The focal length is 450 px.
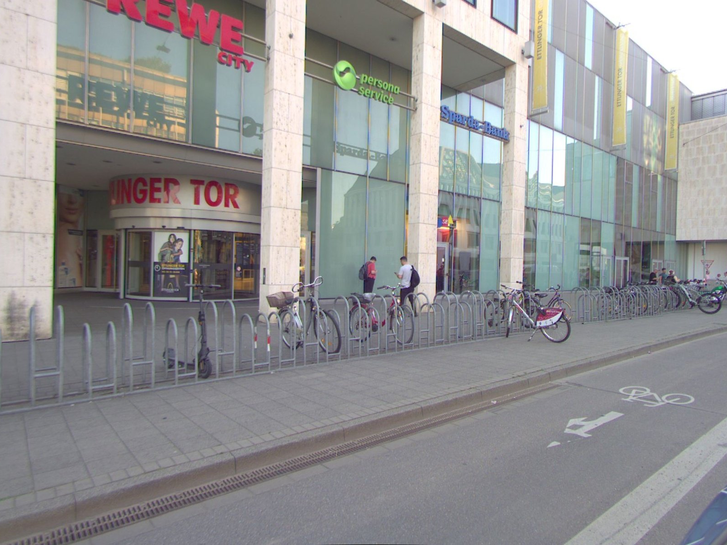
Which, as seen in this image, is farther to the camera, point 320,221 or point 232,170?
point 320,221

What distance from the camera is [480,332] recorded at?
10.1 metres

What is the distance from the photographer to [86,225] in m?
19.4

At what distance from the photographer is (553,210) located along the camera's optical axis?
25220mm

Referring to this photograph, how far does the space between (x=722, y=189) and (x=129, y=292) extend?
141ft

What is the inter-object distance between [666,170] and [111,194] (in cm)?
3928

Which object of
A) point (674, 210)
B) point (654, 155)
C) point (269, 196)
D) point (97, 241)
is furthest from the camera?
point (674, 210)

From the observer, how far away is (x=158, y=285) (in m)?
15.6

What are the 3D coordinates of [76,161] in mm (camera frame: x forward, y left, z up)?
(13699, 8614, 3229)

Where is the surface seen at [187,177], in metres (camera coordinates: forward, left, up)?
(15.10, 5.84, 3.03)

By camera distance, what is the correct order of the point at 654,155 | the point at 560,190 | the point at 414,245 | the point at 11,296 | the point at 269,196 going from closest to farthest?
the point at 11,296, the point at 269,196, the point at 414,245, the point at 560,190, the point at 654,155

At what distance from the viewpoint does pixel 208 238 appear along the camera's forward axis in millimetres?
20056

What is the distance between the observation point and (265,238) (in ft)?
36.3

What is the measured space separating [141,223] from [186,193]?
1.91m

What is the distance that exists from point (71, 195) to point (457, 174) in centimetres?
1628

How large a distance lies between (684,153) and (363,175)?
3547 cm

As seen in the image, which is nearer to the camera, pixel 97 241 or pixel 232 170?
pixel 232 170

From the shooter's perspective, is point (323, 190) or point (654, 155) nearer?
point (323, 190)

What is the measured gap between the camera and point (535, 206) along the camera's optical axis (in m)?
23.9

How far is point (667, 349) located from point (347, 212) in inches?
422

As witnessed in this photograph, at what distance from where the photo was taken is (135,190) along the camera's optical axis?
15.2 metres

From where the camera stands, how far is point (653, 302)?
14863 mm

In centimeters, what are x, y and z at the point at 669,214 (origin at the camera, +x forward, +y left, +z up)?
(3659, -2527, 463)
